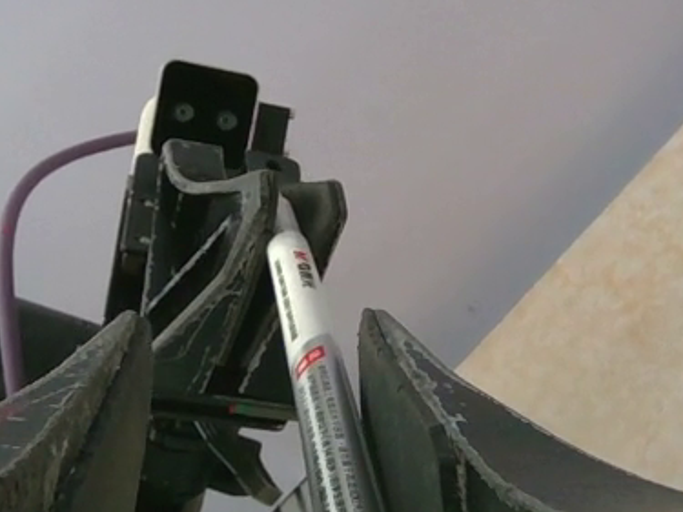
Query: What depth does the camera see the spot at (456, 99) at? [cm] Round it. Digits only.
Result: 72
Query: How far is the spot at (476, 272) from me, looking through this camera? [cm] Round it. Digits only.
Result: 78
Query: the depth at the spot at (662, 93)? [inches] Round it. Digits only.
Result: 30
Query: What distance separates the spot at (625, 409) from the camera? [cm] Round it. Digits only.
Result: 58
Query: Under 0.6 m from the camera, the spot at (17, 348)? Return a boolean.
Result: true
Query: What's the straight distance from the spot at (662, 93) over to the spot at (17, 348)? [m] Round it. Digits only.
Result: 0.66
